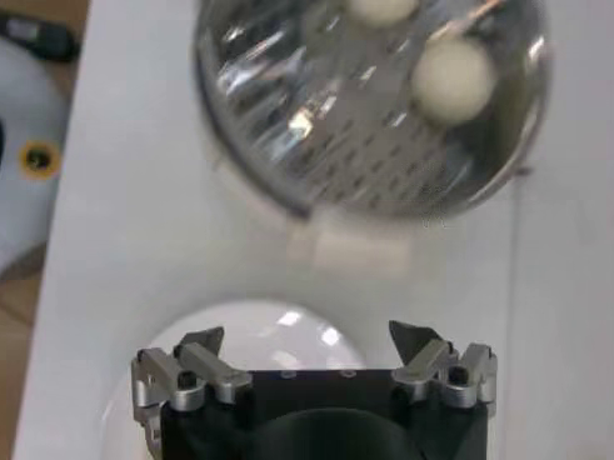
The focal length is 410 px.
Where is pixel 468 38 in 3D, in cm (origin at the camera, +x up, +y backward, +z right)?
(17.7, -38.7, 14.8)

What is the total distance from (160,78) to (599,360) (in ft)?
2.344

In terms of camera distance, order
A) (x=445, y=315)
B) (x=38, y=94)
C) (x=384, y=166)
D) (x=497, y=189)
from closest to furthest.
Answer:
(x=497, y=189) → (x=384, y=166) → (x=445, y=315) → (x=38, y=94)

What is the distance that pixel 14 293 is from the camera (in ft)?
3.487

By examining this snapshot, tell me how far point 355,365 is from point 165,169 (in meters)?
0.320

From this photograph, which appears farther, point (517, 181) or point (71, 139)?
point (517, 181)

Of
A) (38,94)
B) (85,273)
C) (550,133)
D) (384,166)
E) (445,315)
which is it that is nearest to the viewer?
(384,166)

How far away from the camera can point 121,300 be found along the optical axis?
44.6 cm

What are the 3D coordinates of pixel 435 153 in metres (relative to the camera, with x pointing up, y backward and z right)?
(0.074, -0.404, 0.124)

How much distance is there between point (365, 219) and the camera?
0.316m

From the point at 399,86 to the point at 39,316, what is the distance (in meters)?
0.437

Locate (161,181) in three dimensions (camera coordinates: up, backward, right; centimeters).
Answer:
(5.6, -47.1, -16.8)

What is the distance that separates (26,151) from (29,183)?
0.070 metres

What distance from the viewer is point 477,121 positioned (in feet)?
1.317

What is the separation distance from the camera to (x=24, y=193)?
2.925ft

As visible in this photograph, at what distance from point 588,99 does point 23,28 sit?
4.267ft

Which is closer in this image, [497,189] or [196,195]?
[497,189]

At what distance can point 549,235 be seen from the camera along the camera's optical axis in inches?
24.05

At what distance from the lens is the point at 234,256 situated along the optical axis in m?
0.486

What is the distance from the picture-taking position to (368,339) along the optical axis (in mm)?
522

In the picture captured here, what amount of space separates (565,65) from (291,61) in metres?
0.503

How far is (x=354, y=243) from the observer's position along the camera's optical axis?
317 millimetres

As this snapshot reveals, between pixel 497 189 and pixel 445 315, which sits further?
pixel 445 315
